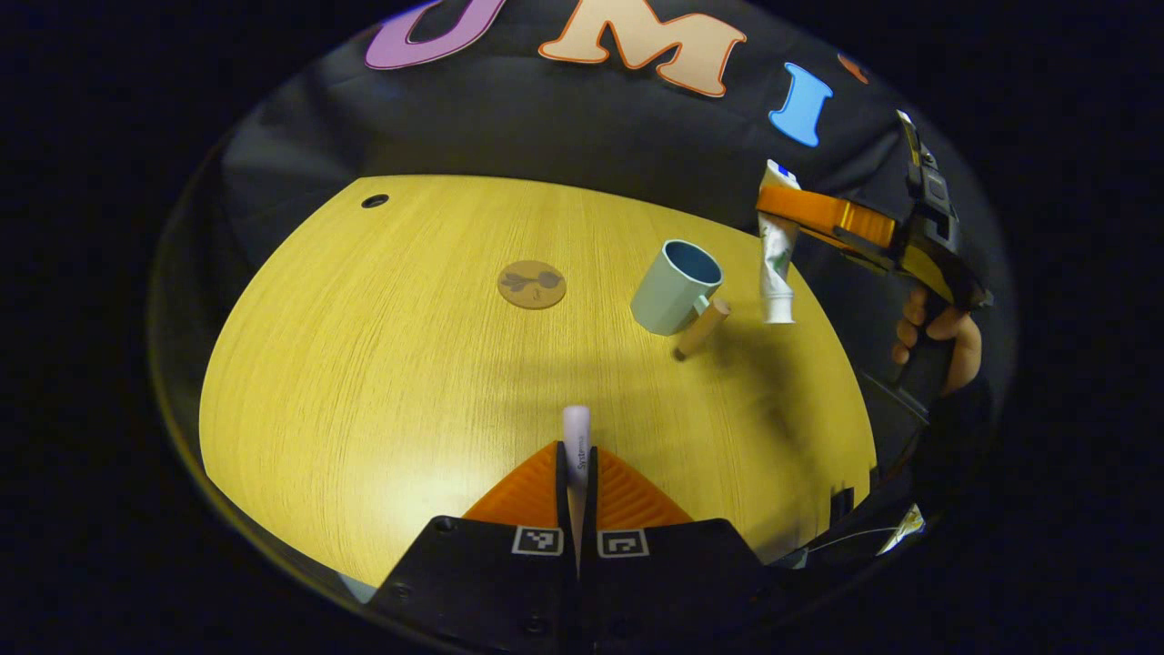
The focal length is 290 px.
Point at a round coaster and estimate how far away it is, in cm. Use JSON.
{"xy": [531, 283], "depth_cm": 34.9}
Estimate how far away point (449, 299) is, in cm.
30.5
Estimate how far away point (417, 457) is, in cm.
19.5
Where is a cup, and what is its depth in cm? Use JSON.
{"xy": [680, 283], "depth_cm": 28.4}
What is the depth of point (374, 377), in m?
0.223
